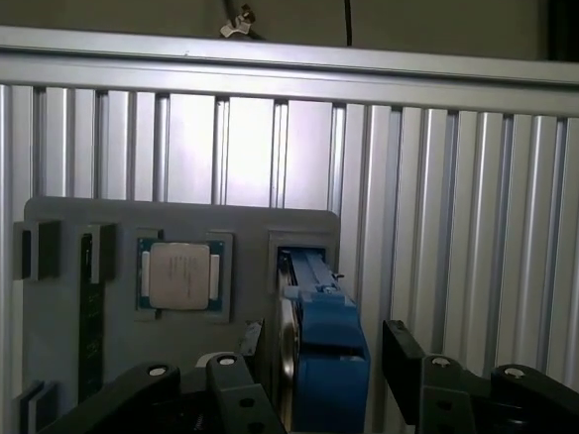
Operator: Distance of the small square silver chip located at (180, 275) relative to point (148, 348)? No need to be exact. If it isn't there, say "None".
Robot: ~6 centimeters
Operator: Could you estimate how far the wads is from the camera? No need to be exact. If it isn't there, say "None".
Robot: None
